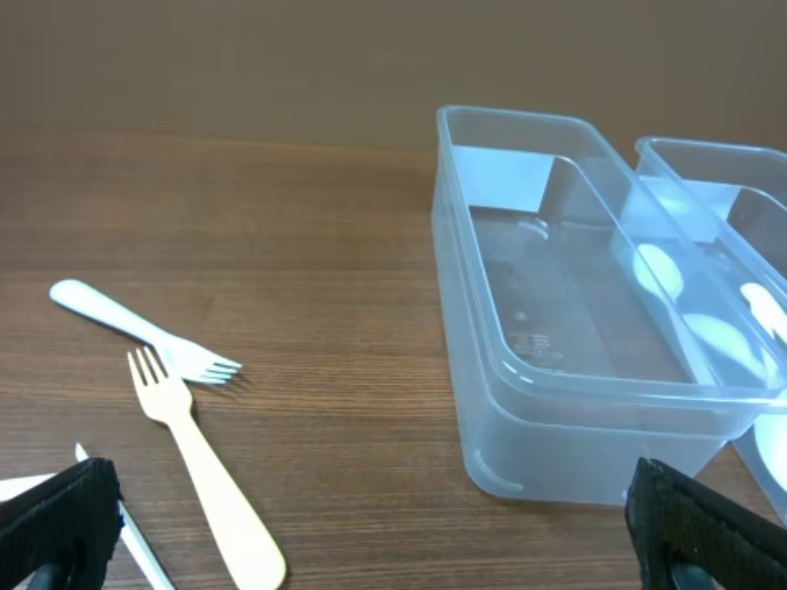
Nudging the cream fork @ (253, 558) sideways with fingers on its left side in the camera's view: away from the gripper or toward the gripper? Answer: toward the gripper
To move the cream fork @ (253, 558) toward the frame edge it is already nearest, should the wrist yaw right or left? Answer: right
